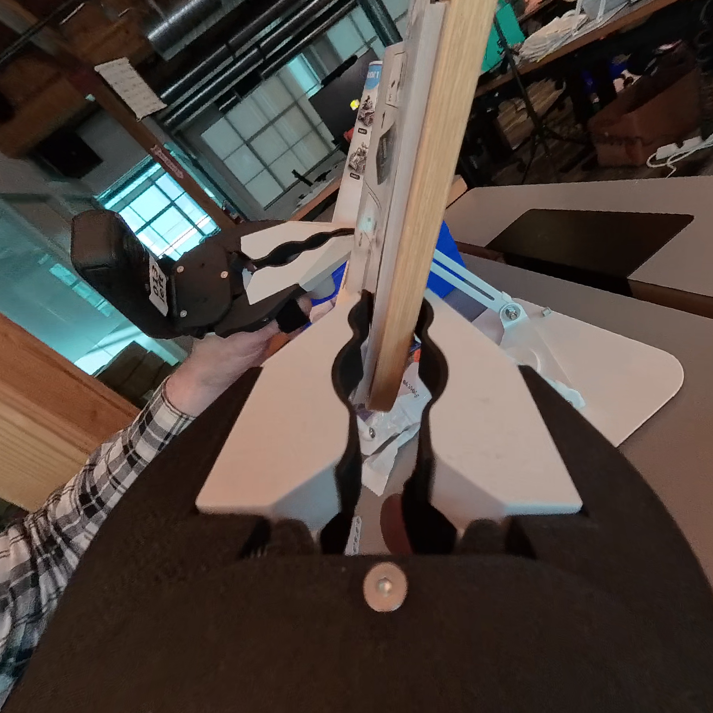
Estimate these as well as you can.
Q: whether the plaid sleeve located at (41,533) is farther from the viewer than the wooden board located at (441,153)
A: yep
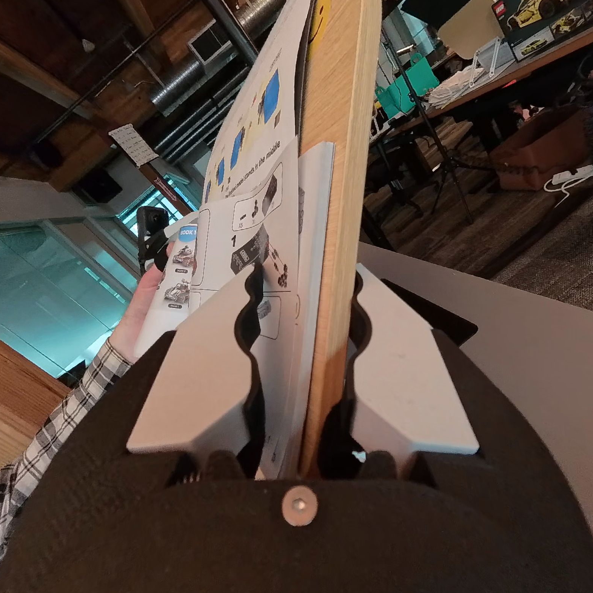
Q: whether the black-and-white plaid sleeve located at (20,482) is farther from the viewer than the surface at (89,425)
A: yep
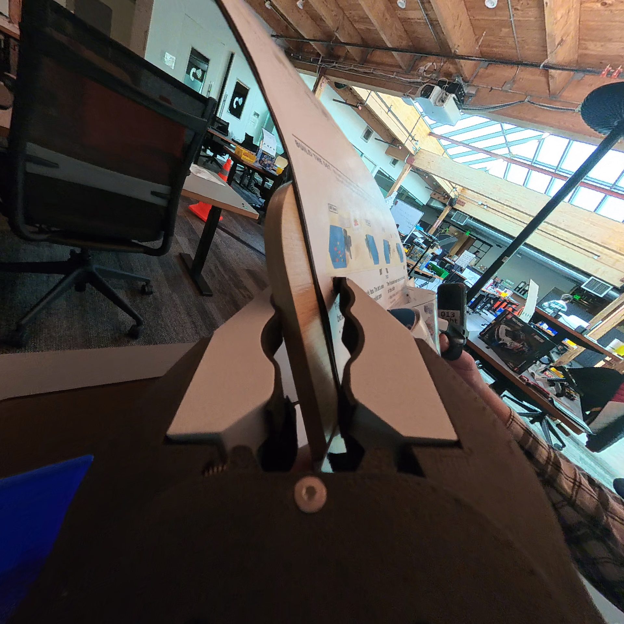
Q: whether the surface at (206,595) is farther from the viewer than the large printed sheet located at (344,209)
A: nope
